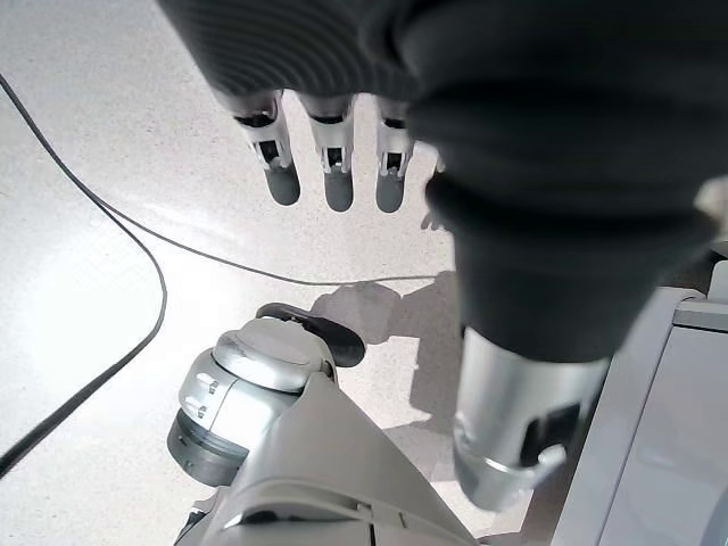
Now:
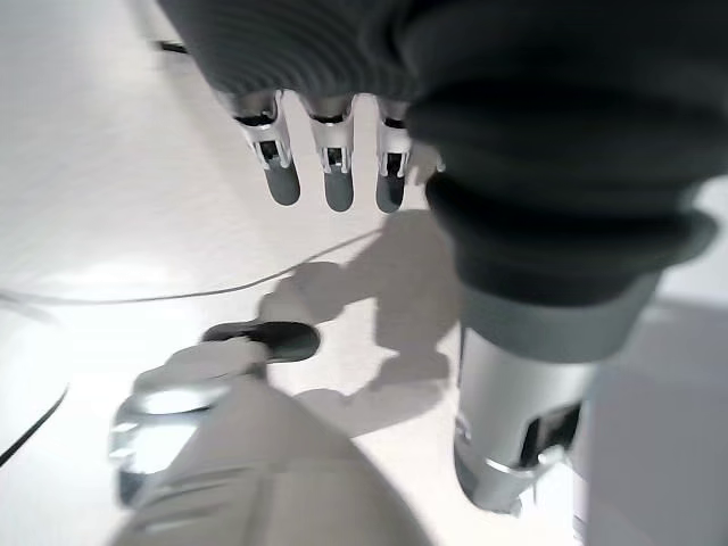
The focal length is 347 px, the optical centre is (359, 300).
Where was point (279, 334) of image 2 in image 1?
[331, 335]
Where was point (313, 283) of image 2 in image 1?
[377, 300]
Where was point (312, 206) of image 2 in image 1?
[404, 228]
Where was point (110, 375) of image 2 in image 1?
[168, 314]
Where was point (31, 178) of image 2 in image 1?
[177, 119]
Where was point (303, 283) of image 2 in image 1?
[368, 296]
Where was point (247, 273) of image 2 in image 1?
[322, 267]
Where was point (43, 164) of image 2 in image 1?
[192, 111]
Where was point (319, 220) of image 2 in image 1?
[405, 243]
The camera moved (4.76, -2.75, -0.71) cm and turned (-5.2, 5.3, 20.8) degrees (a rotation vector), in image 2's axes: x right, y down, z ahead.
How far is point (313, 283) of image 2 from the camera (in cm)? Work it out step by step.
In image 1: (377, 300)
Lens distortion: small
Corrected for the turn = (377, 300) rotated by (5.2, -5.3, -20.8) degrees = (339, 268)
Parallax in x = 339 - 313 = 26 px
Pixels from centre = 339 - 359 = -20 px
Depth = (focal length * move right - pixels from centre * move ahead) / parallax = (347 * 4.76 - (-20) * (-0.71)) / 26 = (1651.72 - 14.2) / 26 = 1637.52 / 26 = 63.0 cm
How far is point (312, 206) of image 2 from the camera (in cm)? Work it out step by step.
In image 1: (404, 228)
Lens distortion: small
Corrected for the turn = (404, 228) rotated by (5.2, -5.3, -20.8) degrees = (338, 190)
Parallax in x = 338 - 312 = 26 px
Pixels from centre = 338 - 359 = -21 px
Depth = (focal length * move right - pixels from centre * move ahead) / parallax = (347 * 4.76 - (-21) * (-0.71)) / 26 = (1651.72 - 14.91) / 26 = 1636.81 / 26 = 63.0 cm
